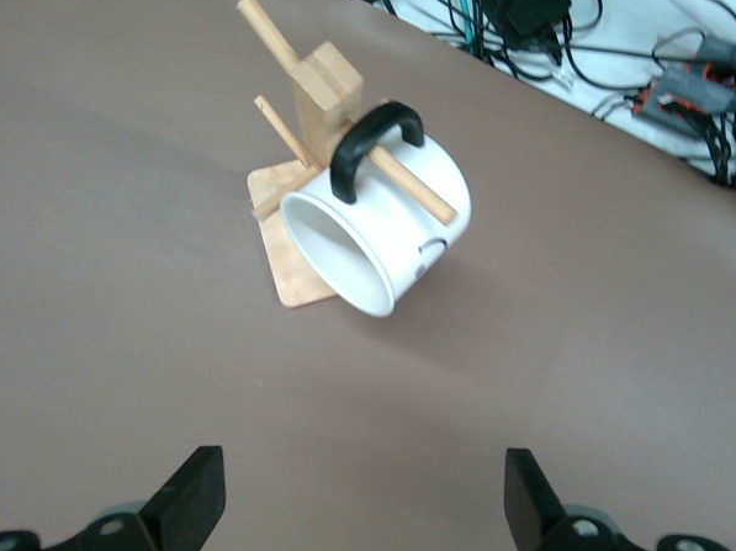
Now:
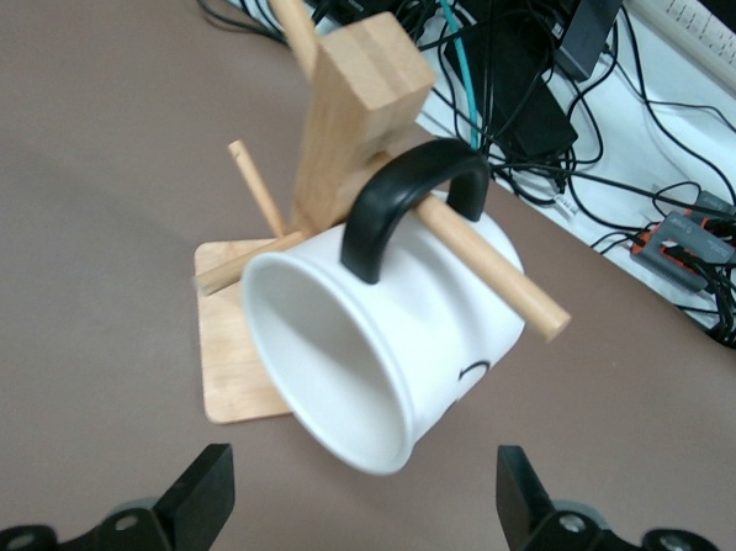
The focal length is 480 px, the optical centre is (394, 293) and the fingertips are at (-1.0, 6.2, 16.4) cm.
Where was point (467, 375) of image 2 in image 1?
[426, 250]
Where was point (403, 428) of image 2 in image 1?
[386, 289]
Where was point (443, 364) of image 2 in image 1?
[408, 245]
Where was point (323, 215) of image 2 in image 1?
[323, 157]
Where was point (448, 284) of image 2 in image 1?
[403, 194]
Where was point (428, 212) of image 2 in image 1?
[374, 157]
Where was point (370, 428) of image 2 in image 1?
[377, 290]
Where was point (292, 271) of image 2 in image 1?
[306, 203]
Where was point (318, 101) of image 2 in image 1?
[299, 98]
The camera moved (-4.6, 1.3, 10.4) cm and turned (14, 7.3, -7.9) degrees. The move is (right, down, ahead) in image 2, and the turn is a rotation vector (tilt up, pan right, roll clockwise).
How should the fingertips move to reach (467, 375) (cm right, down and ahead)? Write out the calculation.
Same point in image 1: (426, 250)
Lens distortion: small
With the camera's turn undone = (426, 250) rotated by (-14, -7.3, 7.9) degrees = (362, 368)
Shift in x = 362 - 467 = -105 px
Pixels from centre = 362 - 394 = -32 px
Depth = (focal length × move right - pixels from centre × move ahead) / shift = (480 × (-4.6) - (-32) × 10.4) / (-105) = (-2208 - (-332.8)) / (-105) = -1875.2 / (-105) = 17.9 cm
Right of the camera = (x - centre x) × depth / focal length = (467 - 394) × 17.9 / 480 = 2.7 cm
Down from the camera = (y - centre y) × depth / focal length = (375 - 293) × 17.9 / 480 = 3.1 cm
Offset = (right, down, depth) - fingertips = (2.7, 3.1, 17.9) - (-1.0, 6.2, 16.4) = (3.7, -3.1, 1.5) cm
Between the fingers? no
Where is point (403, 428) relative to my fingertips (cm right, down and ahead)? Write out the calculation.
Same point in image 1: (386, 289)
Lens distortion: small
With the camera's turn undone = (386, 289) rotated by (-14, -7.3, 7.9) degrees = (315, 403)
Shift in x = 315 - 403 = -88 px
Pixels from centre = 315 - 394 = -79 px
Depth = (focal length × move right - pixels from centre × move ahead) / shift = (480 × (-4.6) - (-79) × 10.4) / (-88) = (-2208 - (-821.6)) / (-88) = -1386.4 / (-88) = 15.8 cm
Right of the camera = (x - centre x) × depth / focal length = (403 - 394) × 15.8 / 480 = 0.3 cm
Down from the camera = (y - centre y) × depth / focal length = (428 - 293) × 15.8 / 480 = 4.4 cm
Offset = (right, down, depth) - fingertips = (0.3, 4.4, 15.8) - (-1.0, 6.2, 16.4) = (1.3, -1.8, -0.6) cm
Between the fingers? maybe
